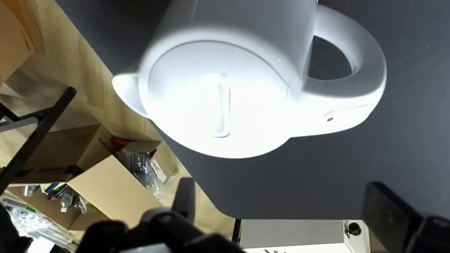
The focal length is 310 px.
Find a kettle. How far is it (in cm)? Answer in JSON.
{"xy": [217, 82], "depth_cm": 20.2}
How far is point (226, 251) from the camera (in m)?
0.09
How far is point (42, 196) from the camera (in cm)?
200.3
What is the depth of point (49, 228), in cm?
326.7
